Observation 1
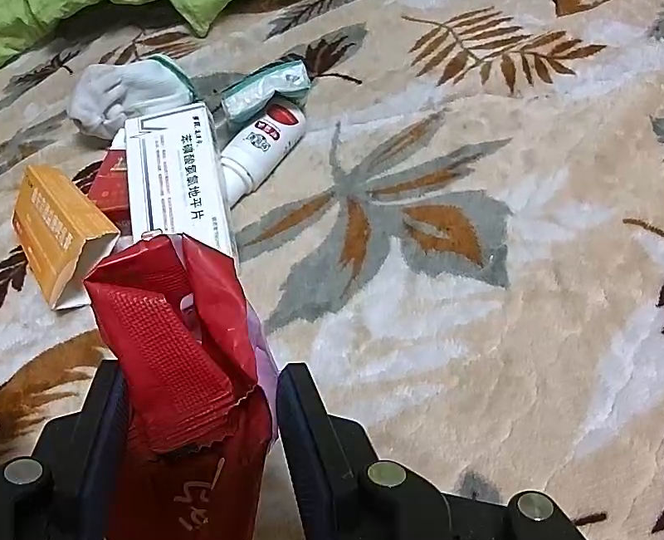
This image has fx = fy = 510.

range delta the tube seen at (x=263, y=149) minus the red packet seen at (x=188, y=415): 19 centimetres
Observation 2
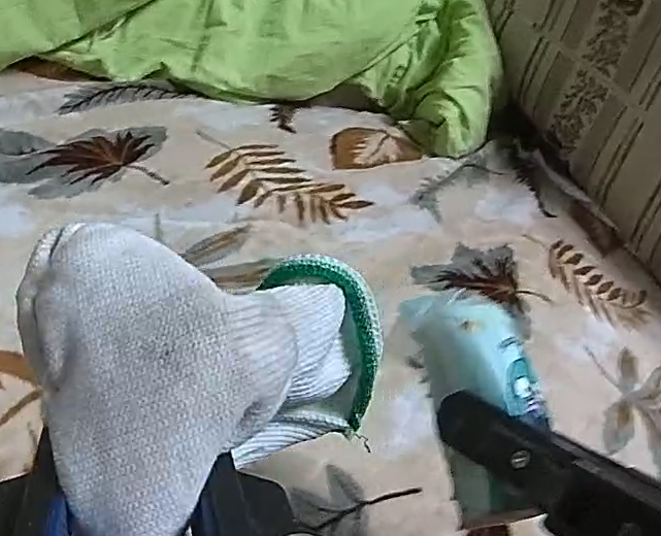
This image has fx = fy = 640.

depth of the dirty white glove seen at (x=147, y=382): 9 centimetres
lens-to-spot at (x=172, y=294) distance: 10 centimetres
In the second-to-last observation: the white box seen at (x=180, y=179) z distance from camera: 26 centimetres
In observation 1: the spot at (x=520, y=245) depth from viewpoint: 22 centimetres
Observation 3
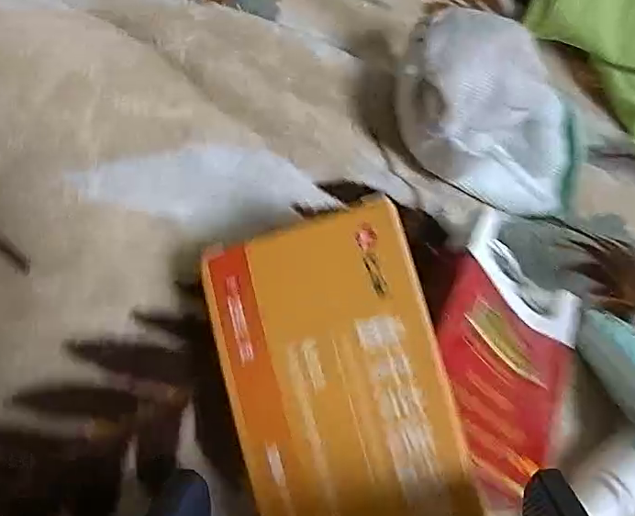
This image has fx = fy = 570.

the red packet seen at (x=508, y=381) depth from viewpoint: 16 centimetres
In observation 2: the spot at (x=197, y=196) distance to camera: 49 centimetres
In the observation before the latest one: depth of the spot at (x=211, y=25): 68 centimetres
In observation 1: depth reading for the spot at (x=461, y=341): 20 centimetres
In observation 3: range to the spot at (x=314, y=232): 12 centimetres
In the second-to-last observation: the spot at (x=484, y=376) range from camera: 21 centimetres
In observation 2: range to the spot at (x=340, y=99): 82 centimetres
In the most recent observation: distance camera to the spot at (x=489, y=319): 16 centimetres
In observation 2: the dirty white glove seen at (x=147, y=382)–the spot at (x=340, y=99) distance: 77 centimetres
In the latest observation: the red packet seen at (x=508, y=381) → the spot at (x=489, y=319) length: 2 centimetres
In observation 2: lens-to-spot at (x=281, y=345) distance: 11 centimetres
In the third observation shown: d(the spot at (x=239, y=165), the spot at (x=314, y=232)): 5 centimetres
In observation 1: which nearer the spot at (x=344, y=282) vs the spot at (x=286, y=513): the spot at (x=286, y=513)
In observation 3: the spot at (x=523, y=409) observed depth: 16 centimetres
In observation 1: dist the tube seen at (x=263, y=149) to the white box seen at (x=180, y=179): 5 centimetres
